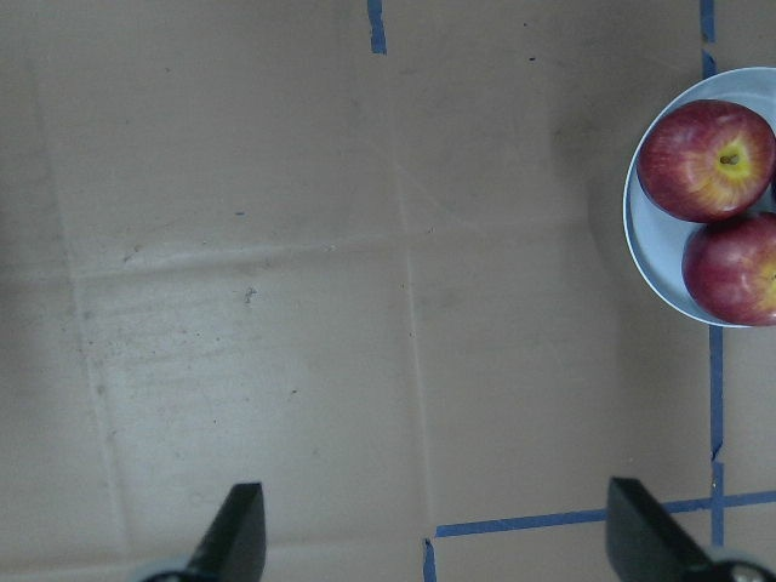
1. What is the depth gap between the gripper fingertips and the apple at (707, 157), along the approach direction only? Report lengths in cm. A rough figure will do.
approx. 20cm
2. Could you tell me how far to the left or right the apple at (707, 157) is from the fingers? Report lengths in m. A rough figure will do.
right: 0.18m
